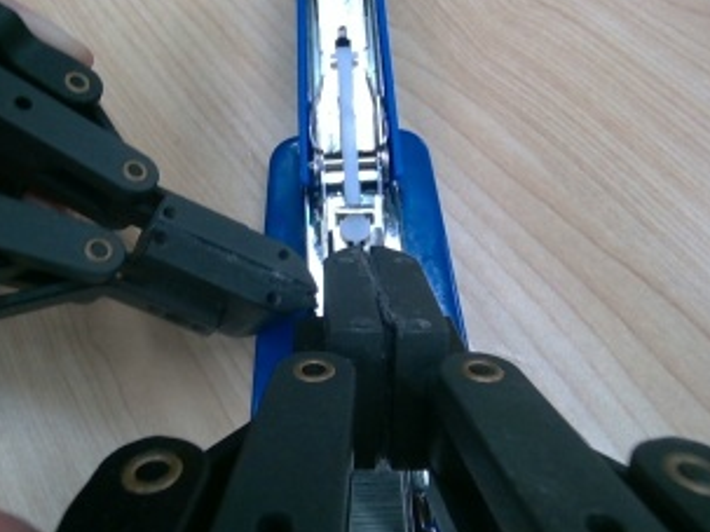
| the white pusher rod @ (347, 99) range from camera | 0.133m |
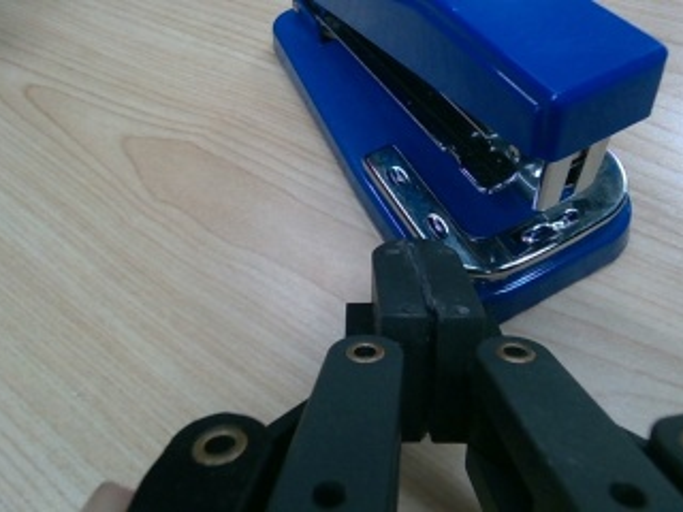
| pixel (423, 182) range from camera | 0.114m |
